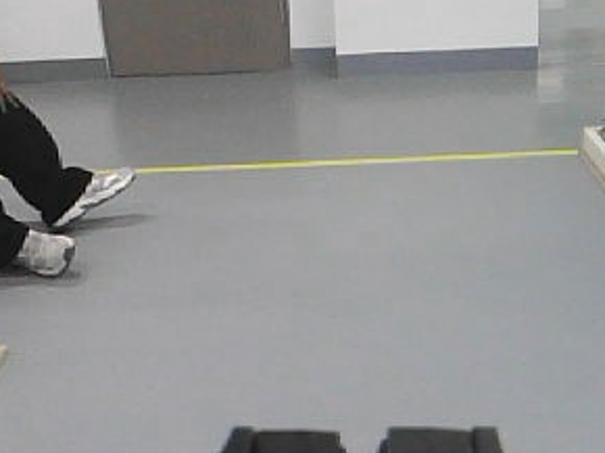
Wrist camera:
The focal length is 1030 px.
Operator: distance the spot at pixel [437, 287] and the spot at pixel [182, 447]
Measure in meters.
Robot: 0.86 m.
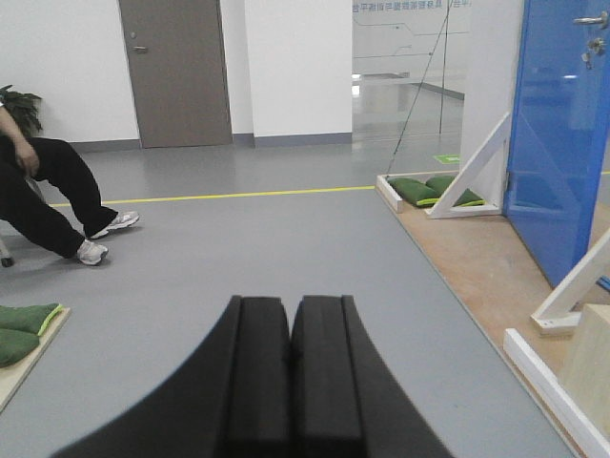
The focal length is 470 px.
Operator: distance the spot at pixel [117, 285] and the spot at pixel [425, 200]
Measure in meters.
Robot: 1.74 m.
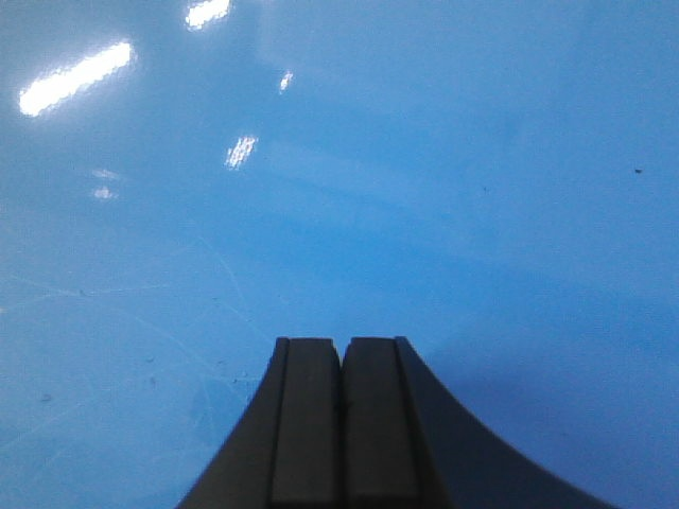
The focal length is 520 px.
Operator: distance the spot at pixel [500, 83] and the spot at pixel [568, 392]
Measure in meters.
Robot: 0.11 m.
